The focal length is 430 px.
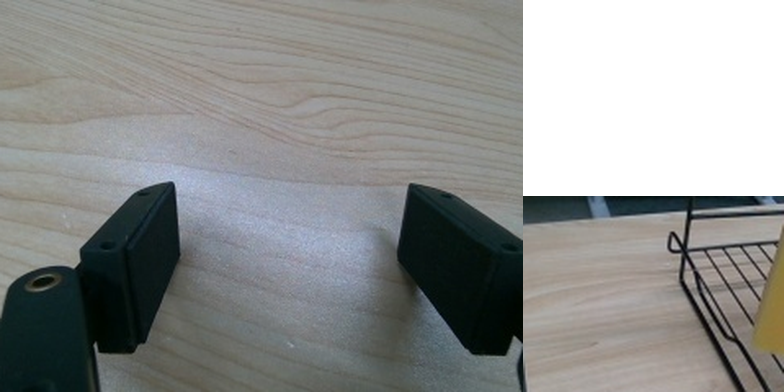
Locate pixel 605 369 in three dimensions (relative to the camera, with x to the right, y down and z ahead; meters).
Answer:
(-0.035, 0.055, 0.309)

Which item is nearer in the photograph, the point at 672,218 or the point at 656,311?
the point at 656,311

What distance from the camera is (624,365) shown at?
312 mm

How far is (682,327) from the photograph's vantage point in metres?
0.35

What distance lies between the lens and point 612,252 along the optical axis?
420mm

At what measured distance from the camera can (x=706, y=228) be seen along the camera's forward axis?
0.47 meters

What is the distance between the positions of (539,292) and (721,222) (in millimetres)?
219

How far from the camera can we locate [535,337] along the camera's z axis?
0.33 meters

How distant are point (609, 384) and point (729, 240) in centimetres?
22.6

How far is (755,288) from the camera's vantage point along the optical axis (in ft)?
1.29

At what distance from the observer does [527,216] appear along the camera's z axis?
1.68m

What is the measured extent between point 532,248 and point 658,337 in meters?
0.16

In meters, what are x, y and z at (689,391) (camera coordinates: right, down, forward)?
(0.026, 0.069, 0.299)

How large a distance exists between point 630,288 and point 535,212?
143.2 cm

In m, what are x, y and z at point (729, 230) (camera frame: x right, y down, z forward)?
(0.082, -0.067, 0.469)

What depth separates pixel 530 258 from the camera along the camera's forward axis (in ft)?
1.32

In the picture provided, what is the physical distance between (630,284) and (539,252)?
0.09 meters

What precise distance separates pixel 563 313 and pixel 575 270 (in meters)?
0.06

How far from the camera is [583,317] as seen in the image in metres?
0.35
